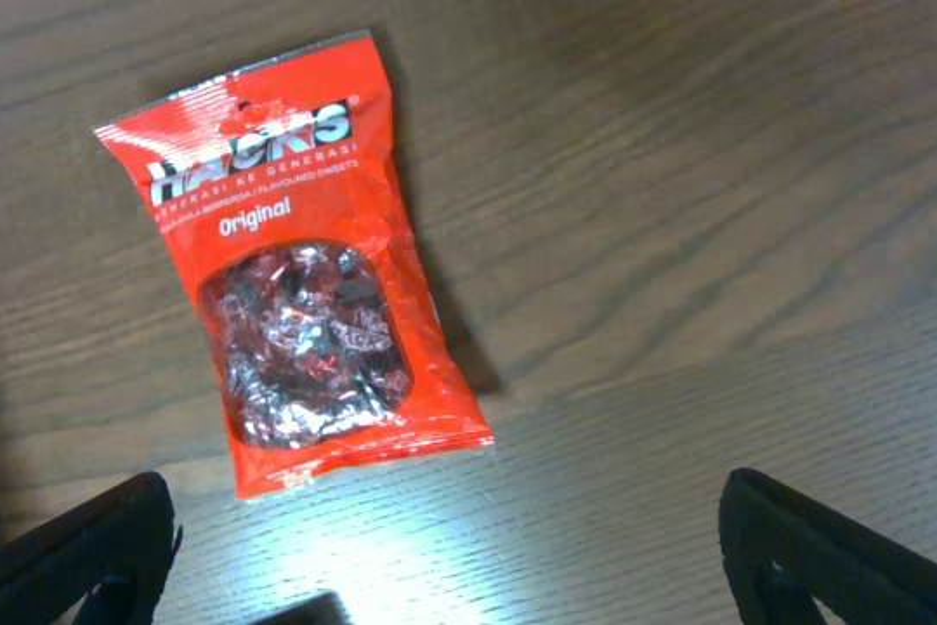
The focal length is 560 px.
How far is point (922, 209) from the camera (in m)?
0.22
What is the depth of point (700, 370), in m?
0.23
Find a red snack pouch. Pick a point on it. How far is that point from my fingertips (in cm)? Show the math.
Where the fingertips would meet: at (435, 516), depth ~ 9.5 cm
Red snack pouch: at (255, 157), depth ~ 22.0 cm
Ahead = object depth - fingertip depth = 22.0 - 9.5 = 12.5 cm
Right of the fingertips ~ -7.1 cm
Down from the fingertips ~ -9.5 cm
Straight-line distance = sqrt(ahead**2 + right**2 + down**2) = sqrt(12.5**2 + (-7.1)**2 + (-9.5)**2) = 17.2 cm
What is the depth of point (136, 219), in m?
0.25
